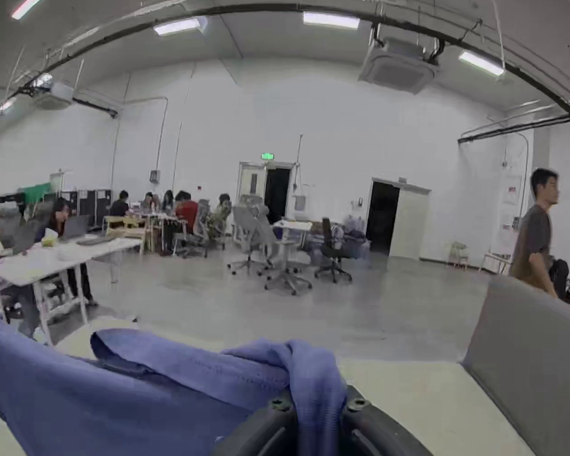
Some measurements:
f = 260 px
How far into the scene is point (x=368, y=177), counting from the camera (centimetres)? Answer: That's 639.2 cm.
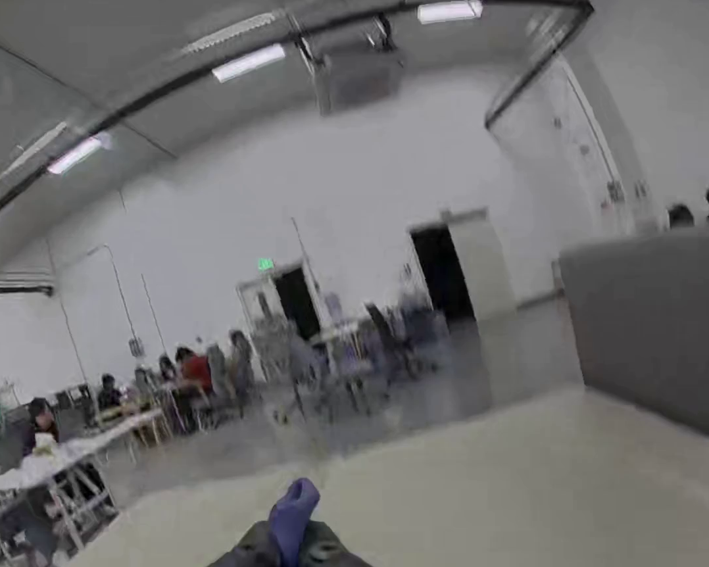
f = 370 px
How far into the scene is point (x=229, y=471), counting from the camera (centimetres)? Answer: That's 285.9 cm.
